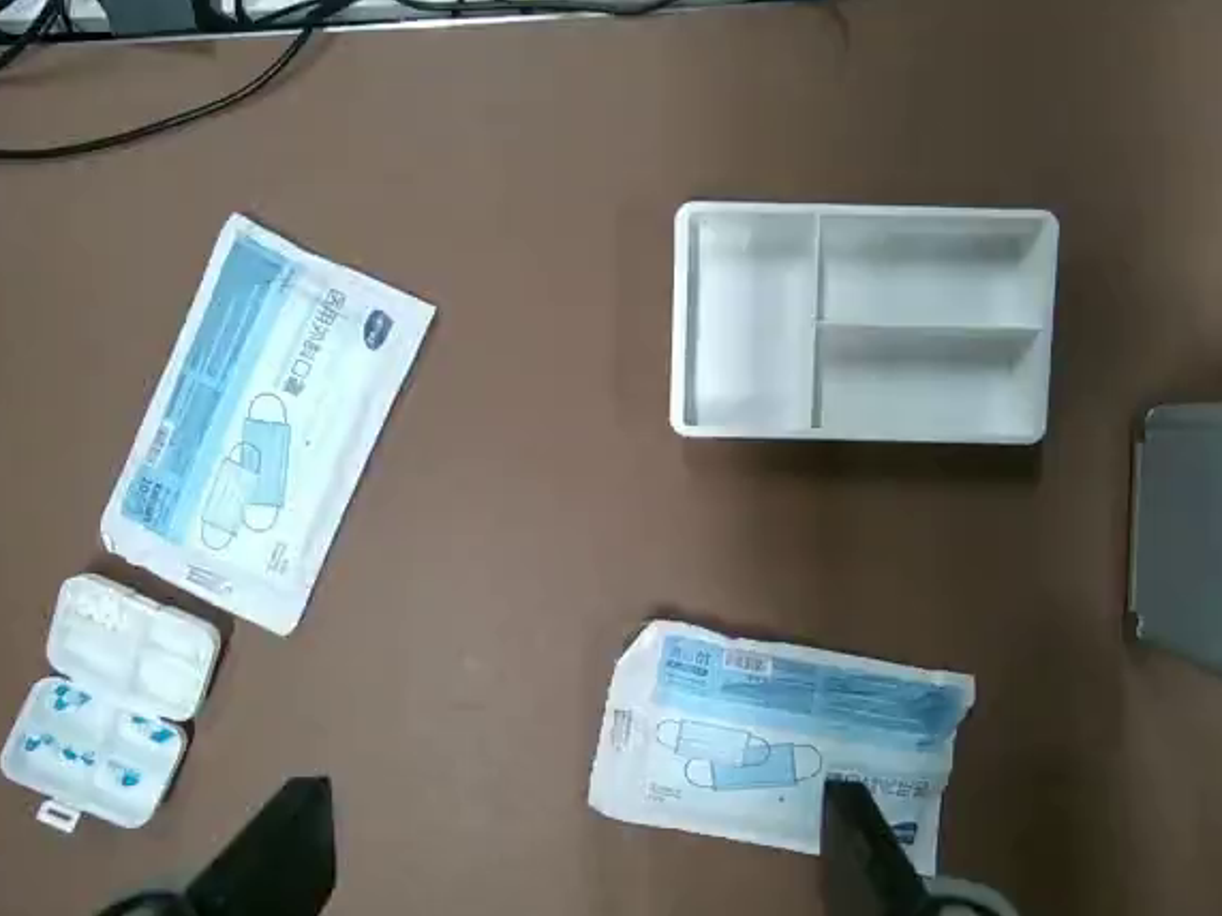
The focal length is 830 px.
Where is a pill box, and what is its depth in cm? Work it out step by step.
Location: (97, 737)
Opposite edges: (64, 831), (148, 600)
Size in pixels = sqrt((148 - 64)^2 + (831 - 600)^2) = 246 px
Physical size ≈ 17.5 cm
Depth = focal length * physical size / size in pixels = 830 * 17.5 / 246 = 59.0 cm
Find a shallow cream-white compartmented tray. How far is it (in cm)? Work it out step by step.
Location: (829, 319)
Opposite edges: (675, 317), (1051, 328)
Size in pixels = sqrt((1051 - 675)^2 + (328 - 317)^2) = 376 px
Physical size ≈ 23.5 cm
Depth = focal length * physical size / size in pixels = 830 * 23.5 / 376 = 51.9 cm
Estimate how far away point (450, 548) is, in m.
0.566
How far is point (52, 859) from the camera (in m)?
0.591
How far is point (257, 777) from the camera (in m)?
0.584
